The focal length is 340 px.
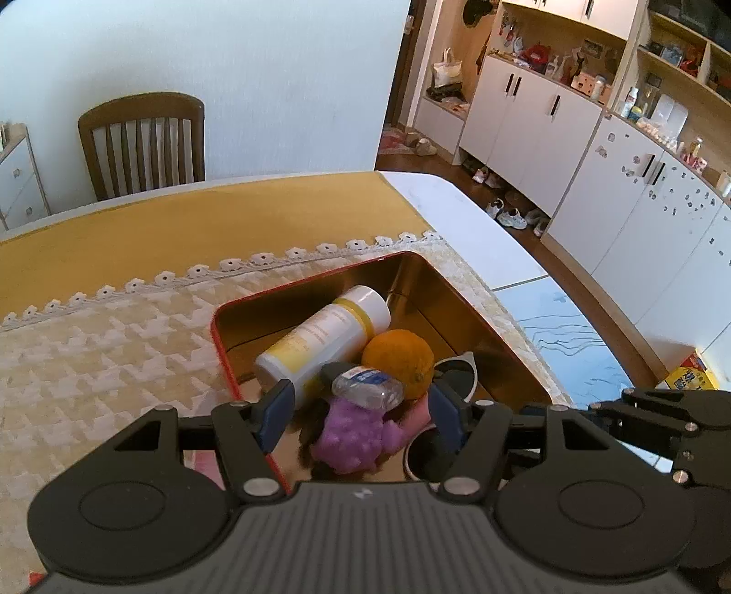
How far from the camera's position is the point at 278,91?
92.9 centimetres

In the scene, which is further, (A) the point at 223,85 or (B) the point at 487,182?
(B) the point at 487,182

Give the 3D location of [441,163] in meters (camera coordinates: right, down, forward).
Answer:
(0.630, -1.123, 2.514)

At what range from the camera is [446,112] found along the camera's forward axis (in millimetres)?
2404

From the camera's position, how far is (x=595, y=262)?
1.619 meters

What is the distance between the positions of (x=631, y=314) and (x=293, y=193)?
1890 mm

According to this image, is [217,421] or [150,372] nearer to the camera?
[217,421]

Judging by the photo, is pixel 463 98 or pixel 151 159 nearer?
pixel 151 159

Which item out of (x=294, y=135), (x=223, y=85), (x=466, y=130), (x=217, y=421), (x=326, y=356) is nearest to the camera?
(x=217, y=421)

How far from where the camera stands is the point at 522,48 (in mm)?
1782

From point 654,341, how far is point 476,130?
1.850 metres

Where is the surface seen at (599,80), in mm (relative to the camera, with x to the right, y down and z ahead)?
(1368, -1293, 1284)

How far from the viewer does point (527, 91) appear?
166.8cm

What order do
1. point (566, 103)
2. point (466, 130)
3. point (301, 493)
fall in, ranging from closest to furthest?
point (301, 493) → point (566, 103) → point (466, 130)

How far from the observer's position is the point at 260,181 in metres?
0.448

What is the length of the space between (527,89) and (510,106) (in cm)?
18.6

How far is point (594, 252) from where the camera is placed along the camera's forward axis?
5.308 feet

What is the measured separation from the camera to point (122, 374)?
227mm

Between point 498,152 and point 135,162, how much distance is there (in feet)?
7.040

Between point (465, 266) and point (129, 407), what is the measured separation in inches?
14.87

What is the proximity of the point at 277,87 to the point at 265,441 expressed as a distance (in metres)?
1.135

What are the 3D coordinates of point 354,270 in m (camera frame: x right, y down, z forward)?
(-0.006, -0.027, 0.273)

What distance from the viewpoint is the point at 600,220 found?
1.530 m
